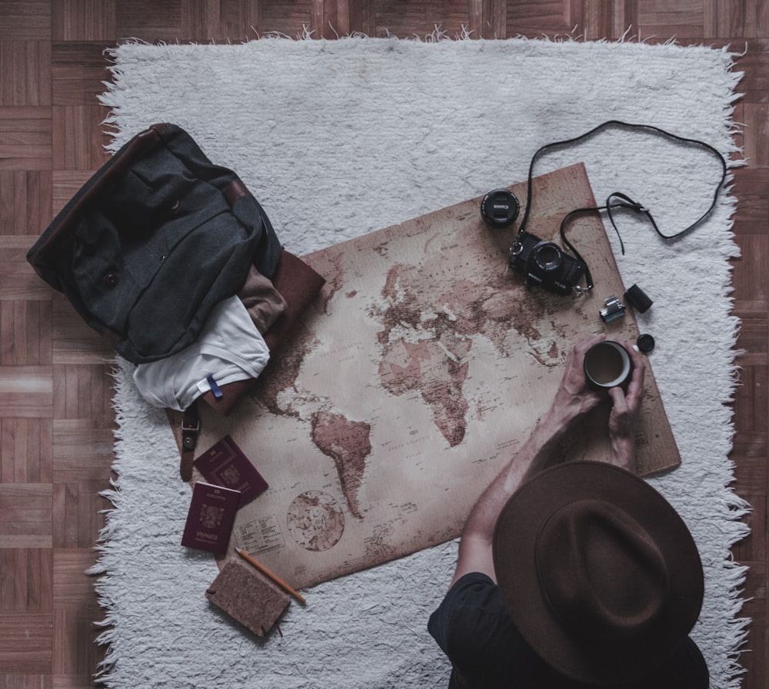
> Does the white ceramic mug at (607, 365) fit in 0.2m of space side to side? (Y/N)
Y
